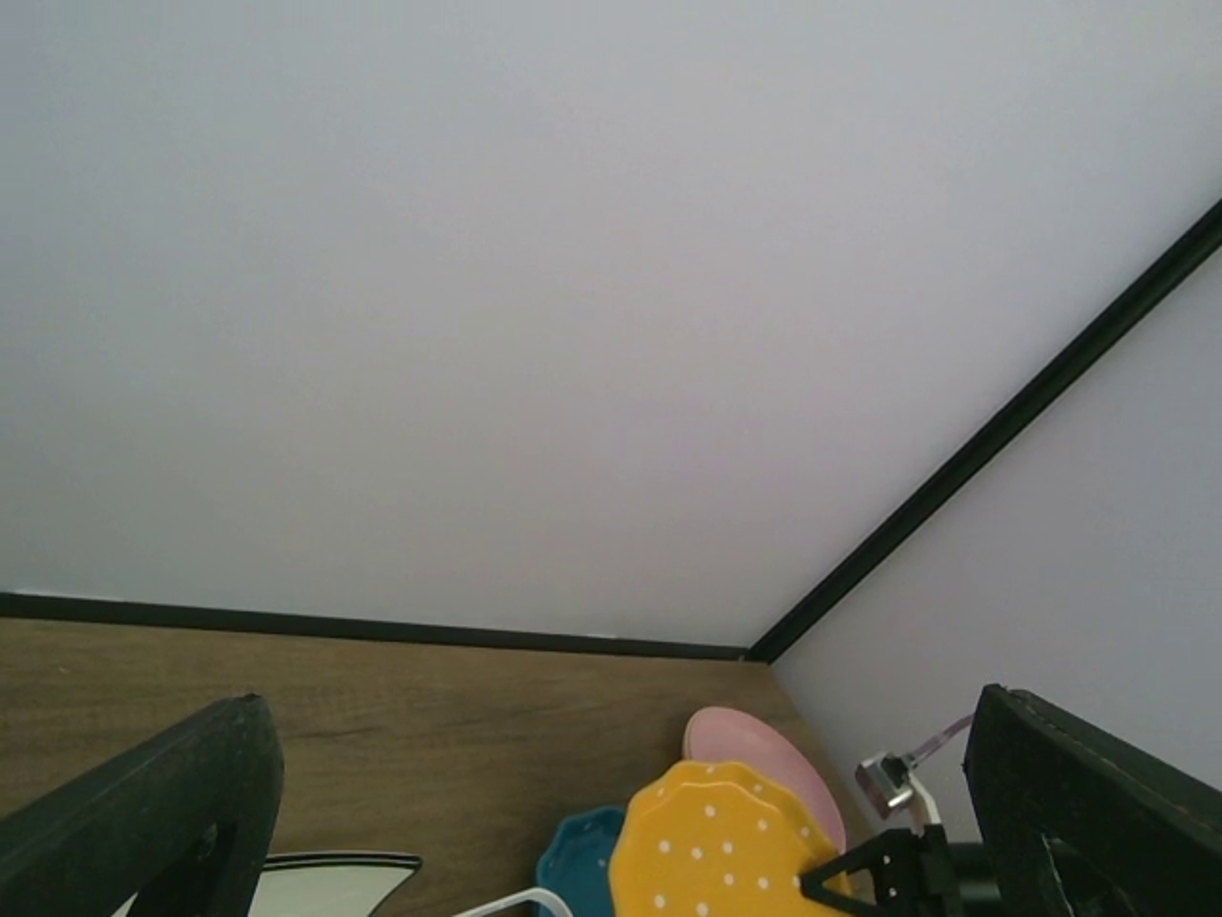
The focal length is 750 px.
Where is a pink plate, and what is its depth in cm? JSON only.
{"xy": [722, 734], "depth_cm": 83.5}
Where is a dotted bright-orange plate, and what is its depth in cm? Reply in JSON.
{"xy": [718, 841], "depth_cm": 55.1}
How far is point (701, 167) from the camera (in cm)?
52.3
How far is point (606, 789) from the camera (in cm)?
69.0
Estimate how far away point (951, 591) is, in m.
0.973
